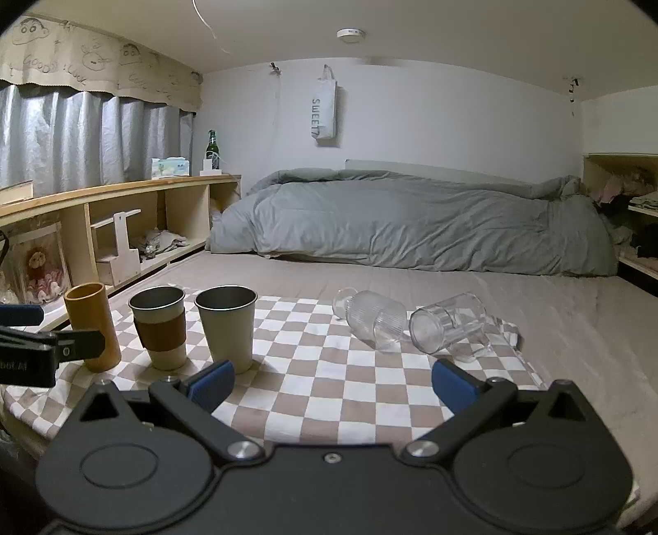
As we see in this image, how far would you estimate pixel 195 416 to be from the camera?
6.5 centimetres

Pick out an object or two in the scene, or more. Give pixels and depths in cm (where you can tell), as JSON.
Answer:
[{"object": "ribbed glass", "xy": [376, 319]}, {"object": "checkered cloth", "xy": [329, 383], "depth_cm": 38.3}, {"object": "handled glass mug", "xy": [446, 325]}]

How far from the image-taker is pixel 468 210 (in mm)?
1226

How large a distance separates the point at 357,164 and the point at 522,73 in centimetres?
105.2

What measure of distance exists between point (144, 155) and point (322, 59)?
3.315 ft

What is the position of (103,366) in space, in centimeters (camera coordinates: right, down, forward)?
(-34.6, 12.0, 34.6)

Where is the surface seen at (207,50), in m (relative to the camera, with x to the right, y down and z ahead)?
(-0.618, -1.131, 1.048)

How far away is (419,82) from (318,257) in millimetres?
1042

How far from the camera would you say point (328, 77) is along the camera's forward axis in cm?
128.6

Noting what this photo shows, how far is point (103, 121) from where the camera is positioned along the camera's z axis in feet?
2.673

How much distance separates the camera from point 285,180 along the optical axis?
1.397 m

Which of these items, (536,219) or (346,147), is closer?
(536,219)

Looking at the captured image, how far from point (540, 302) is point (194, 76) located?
1963mm

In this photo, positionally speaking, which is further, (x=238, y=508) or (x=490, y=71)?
(x=490, y=71)

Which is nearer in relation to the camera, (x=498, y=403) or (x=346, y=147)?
(x=498, y=403)

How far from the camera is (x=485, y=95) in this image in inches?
48.43

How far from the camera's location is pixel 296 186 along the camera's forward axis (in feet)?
4.336

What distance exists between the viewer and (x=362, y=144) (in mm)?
1415
